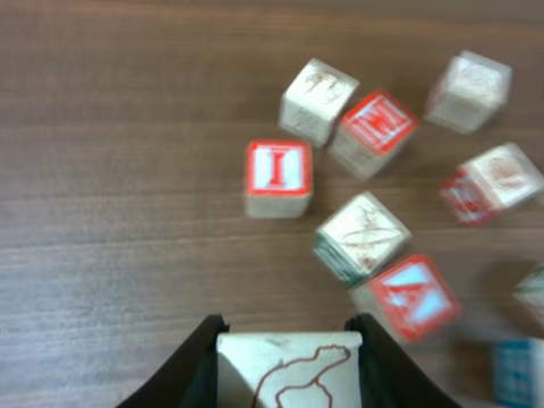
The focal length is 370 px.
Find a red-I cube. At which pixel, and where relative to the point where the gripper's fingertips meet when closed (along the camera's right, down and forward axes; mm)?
(277,179), offset (-1, -46, 87)

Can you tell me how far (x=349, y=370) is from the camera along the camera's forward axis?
0.262 feet

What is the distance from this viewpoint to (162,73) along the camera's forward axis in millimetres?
242

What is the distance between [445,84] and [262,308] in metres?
0.168

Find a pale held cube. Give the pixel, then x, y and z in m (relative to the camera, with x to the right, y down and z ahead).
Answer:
(291, 374), at (0.004, 0.036, 0.078)

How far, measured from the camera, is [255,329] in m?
0.184

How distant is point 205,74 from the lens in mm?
243

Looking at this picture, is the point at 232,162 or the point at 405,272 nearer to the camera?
the point at 405,272

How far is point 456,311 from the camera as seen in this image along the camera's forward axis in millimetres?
190

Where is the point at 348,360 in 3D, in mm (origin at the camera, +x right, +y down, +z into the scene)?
(17, 35, 80)

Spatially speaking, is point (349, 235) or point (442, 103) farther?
point (442, 103)

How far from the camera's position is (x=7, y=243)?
196 mm

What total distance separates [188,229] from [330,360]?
137 mm

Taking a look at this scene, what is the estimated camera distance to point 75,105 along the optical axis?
22.9 cm

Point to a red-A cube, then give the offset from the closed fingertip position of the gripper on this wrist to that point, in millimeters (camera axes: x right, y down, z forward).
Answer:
(414,297), offset (60, 8, 68)

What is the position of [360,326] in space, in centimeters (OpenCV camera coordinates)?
(2.1, 2.9, 8.6)

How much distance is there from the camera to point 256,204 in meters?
0.189

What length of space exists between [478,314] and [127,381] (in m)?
0.180

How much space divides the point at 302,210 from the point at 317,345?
0.119m

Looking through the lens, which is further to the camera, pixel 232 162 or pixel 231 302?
pixel 232 162
